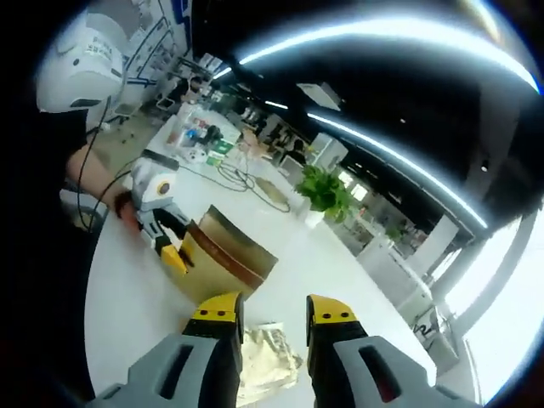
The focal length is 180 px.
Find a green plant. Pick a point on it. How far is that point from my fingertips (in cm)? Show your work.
Where the fingertips would meet: at (295, 283), depth ~ 12.8 cm
Green plant: at (327, 195), depth ~ 86.4 cm
Forward = object depth - fingertip depth = 86.4 - 12.8 = 73.6 cm
Right of the fingertips ~ 21.9 cm
Down from the fingertips ~ -12.8 cm
Distance = sqrt(forward**2 + right**2 + down**2) = sqrt(73.6**2 + 21.9**2 + (-12.8)**2) = 77.8 cm
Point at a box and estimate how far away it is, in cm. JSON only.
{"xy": [231, 263], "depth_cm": 21.5}
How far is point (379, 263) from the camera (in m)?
1.042
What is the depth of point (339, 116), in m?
4.174
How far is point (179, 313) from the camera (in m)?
0.225
